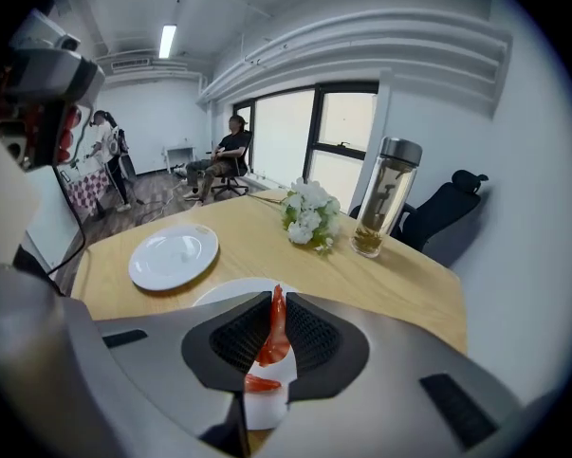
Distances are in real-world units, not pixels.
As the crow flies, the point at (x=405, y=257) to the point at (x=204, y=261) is 38cm.
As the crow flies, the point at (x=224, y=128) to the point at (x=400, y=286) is 434cm.
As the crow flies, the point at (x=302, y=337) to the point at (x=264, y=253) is 16cm.
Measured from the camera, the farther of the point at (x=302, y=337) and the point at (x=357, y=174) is the point at (x=357, y=174).
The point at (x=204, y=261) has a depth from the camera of 19cm.
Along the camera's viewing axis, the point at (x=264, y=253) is 23cm out.
